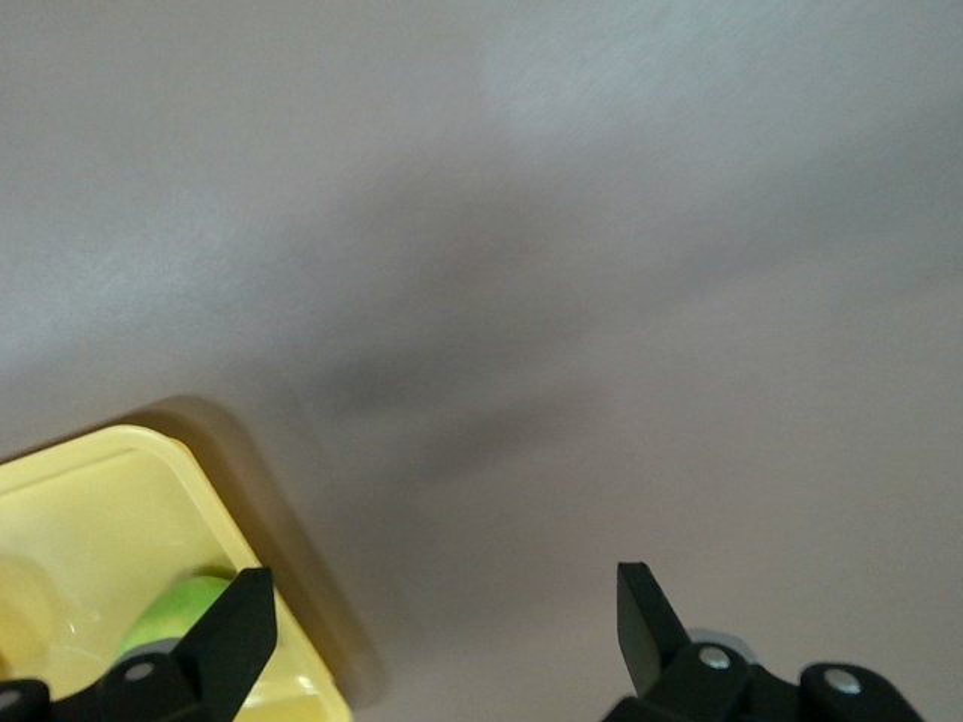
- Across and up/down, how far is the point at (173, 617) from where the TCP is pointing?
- Jog 16.9 cm to the left and 10.8 cm down.
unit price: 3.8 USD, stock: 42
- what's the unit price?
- 3.8 USD
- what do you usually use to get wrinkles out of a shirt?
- An iron
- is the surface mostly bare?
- Yes, mostly bare
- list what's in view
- A yellow container with a rounded green object inside, two black gripper fingers and a plain greyish surface.
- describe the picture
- A wrist camera looks down at a plain grey surface, with black gripper fingers at the bottom edge and part of a yellow bin holding something green at the lower left.
